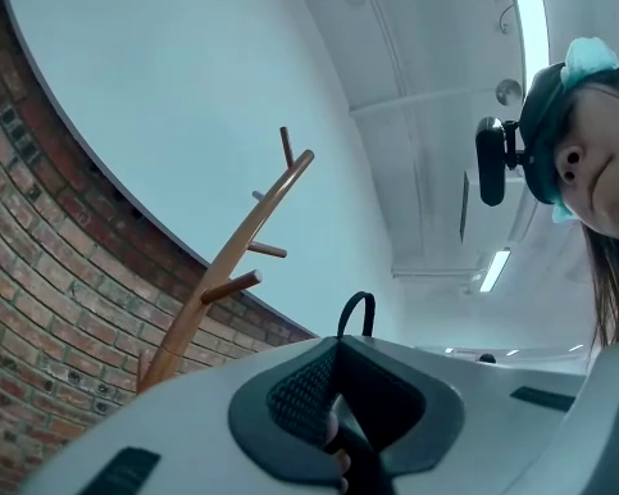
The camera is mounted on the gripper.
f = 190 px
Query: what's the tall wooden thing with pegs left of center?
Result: a wooden coat rack
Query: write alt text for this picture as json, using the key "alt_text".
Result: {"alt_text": "a low, wide-angle view of a room with a brick and white wall, a wooden stand with pegs, and a person at the right wearing a head-mounted device"}
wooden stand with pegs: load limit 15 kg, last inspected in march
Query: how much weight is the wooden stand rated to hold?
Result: it's rated to hold 15 kg.
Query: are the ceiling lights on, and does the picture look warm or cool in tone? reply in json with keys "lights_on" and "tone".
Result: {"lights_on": true, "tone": "cool"}
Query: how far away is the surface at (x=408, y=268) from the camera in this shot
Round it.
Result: Its depth is about 2.7 m.
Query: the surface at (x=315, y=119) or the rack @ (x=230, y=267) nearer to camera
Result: Pretty sure it's the rack @ (x=230, y=267).
